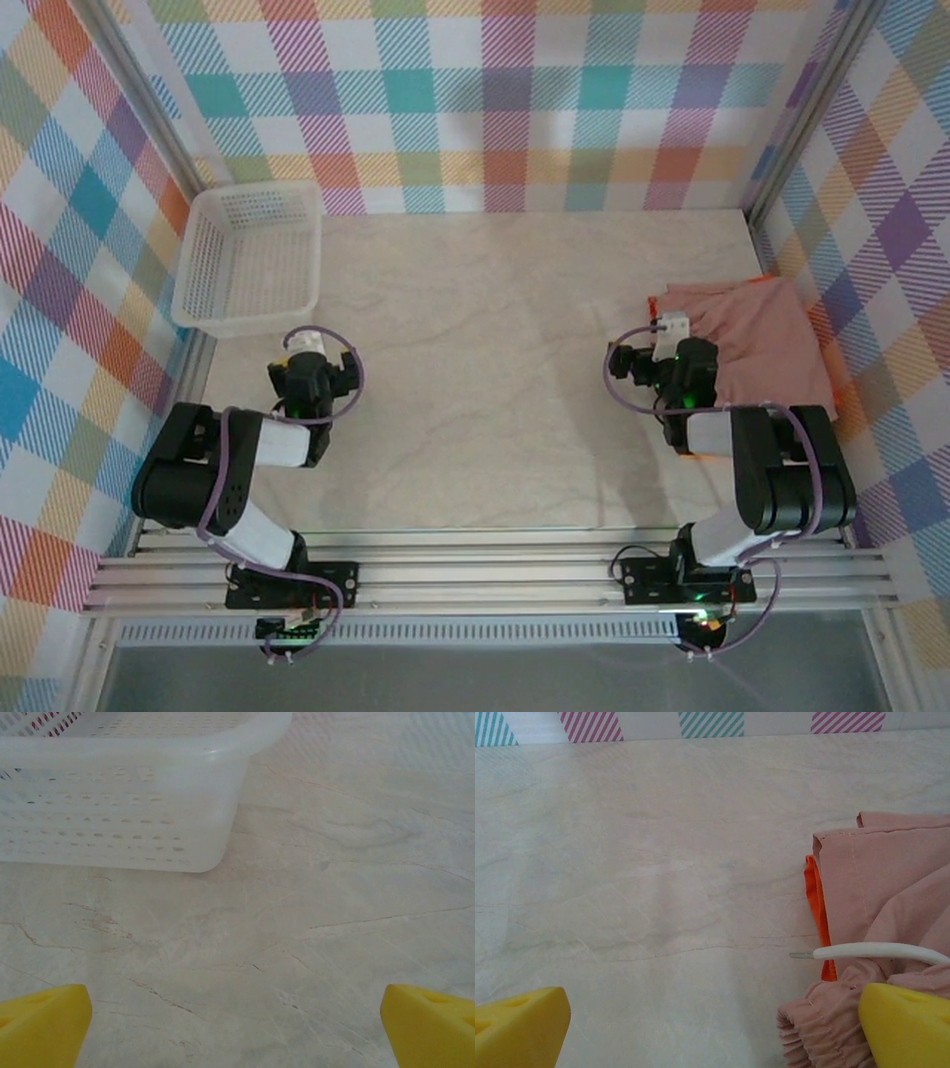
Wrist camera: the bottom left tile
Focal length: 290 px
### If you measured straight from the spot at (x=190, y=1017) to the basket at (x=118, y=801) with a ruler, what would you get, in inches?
about 4 inches

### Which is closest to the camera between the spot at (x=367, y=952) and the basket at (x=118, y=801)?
the basket at (x=118, y=801)

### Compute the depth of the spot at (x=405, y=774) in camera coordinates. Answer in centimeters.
about 27 centimeters

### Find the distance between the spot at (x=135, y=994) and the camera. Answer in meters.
about 0.15 meters

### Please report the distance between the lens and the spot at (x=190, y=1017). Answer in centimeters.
about 14 centimeters

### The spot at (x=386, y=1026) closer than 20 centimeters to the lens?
yes

